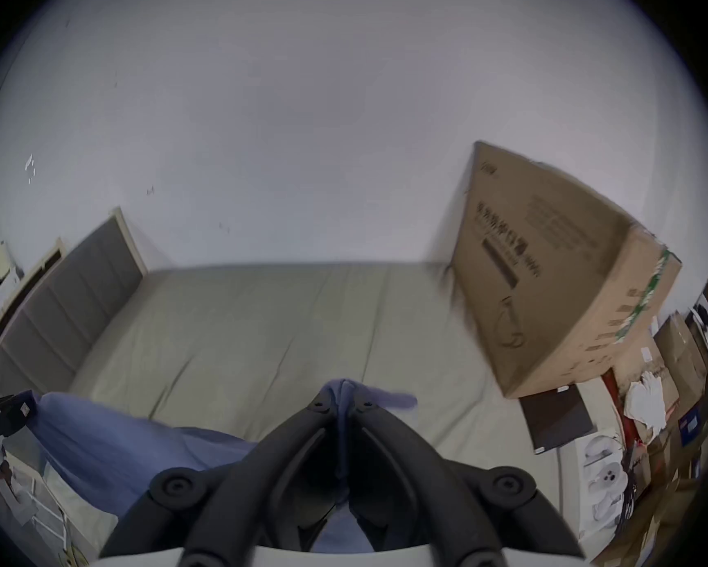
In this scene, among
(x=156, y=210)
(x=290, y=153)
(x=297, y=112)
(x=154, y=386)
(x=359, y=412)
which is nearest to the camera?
(x=359, y=412)

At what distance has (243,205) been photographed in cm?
77.2

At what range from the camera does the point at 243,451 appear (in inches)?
14.48

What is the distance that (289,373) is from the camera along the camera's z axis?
0.536m

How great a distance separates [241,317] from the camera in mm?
678

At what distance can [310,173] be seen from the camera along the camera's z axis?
713mm

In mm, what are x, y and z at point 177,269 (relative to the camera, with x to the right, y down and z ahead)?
(-835, -77, 897)

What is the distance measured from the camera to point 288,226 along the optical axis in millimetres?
831

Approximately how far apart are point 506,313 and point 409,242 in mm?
458

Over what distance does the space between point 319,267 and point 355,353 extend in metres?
0.411

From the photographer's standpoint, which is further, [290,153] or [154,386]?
[290,153]

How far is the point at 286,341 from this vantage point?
2.014 ft

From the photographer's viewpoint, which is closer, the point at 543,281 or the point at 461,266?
the point at 543,281

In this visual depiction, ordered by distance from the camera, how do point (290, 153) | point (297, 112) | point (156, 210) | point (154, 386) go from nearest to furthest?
point (154, 386)
point (297, 112)
point (290, 153)
point (156, 210)

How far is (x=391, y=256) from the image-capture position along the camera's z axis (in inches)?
36.10

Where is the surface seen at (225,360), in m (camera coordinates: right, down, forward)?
(-0.351, 0.209, 0.549)

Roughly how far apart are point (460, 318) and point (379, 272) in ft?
1.108

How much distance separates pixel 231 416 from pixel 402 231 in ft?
2.632

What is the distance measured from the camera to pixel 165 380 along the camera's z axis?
0.473 metres

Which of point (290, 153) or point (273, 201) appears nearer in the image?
point (290, 153)

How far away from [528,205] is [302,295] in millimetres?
709

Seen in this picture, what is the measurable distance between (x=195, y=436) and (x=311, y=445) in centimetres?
55.1

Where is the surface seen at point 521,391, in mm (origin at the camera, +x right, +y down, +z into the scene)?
(434, 265, 451)
